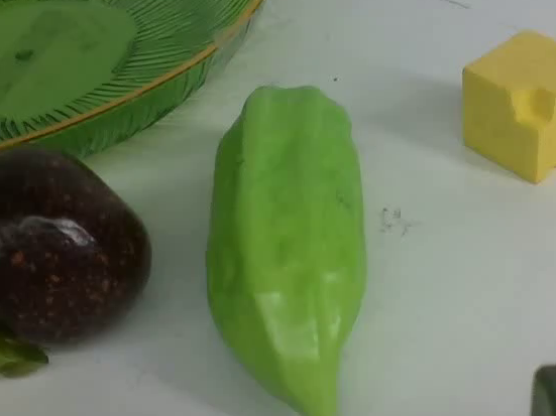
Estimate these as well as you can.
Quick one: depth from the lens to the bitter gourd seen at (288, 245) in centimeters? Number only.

25.3

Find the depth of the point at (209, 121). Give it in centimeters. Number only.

37.4

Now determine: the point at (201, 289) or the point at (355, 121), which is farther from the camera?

point at (355, 121)

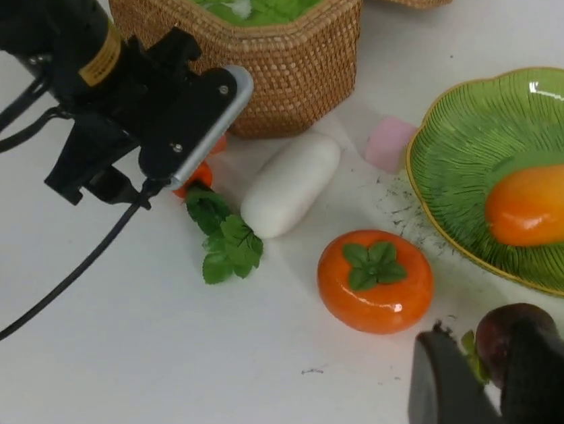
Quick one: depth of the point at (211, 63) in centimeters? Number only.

55.2

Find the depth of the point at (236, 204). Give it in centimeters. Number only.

56.9

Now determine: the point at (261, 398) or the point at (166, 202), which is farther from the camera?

point at (166, 202)

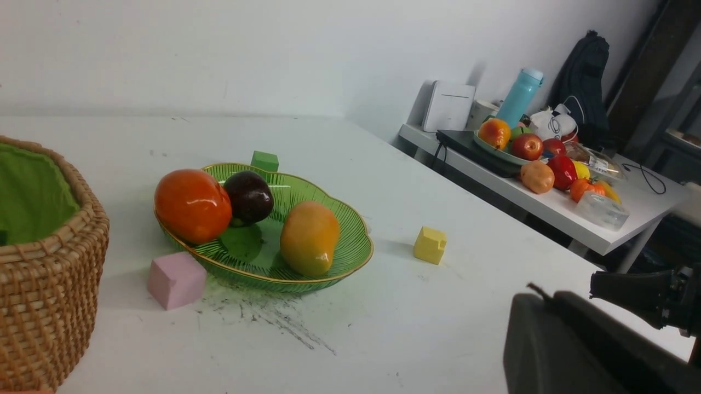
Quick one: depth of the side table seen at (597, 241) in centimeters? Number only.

113.4

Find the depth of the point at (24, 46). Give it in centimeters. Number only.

63.6

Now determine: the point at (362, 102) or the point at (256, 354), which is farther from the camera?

point at (362, 102)

